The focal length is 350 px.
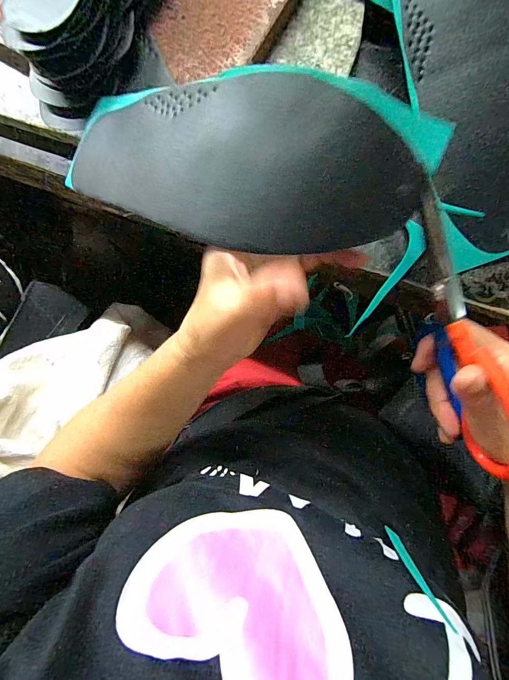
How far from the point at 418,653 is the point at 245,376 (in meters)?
0.298

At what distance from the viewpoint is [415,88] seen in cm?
26.4

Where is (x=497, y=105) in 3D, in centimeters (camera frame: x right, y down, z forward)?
(18.0, -17.3, 25.6)

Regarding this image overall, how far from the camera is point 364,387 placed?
39.1 cm

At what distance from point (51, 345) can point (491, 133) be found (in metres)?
0.502

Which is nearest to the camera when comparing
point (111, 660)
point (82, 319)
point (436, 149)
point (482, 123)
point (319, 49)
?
point (111, 660)

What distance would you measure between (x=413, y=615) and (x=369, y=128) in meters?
0.266

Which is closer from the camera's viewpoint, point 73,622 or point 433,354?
point 73,622

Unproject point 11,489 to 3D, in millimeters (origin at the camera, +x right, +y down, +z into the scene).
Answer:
(-175, 107, 249)

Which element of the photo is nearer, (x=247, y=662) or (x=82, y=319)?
(x=247, y=662)

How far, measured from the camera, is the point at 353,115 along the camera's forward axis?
0.178m

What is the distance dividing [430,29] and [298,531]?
370 mm

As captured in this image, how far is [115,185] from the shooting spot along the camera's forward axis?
232 mm

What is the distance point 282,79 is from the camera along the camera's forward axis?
0.179m

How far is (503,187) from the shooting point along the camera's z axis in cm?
26.8

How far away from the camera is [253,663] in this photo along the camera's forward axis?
159 millimetres

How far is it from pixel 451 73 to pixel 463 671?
378mm

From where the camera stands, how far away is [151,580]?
183 mm

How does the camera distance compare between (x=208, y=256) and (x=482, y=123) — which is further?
(x=482, y=123)

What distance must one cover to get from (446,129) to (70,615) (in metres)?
0.299

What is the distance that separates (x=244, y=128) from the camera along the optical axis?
18.8cm

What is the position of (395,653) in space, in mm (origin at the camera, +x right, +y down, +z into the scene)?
(73, 162, 179)

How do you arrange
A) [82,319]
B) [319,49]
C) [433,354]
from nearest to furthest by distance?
1. [433,354]
2. [319,49]
3. [82,319]
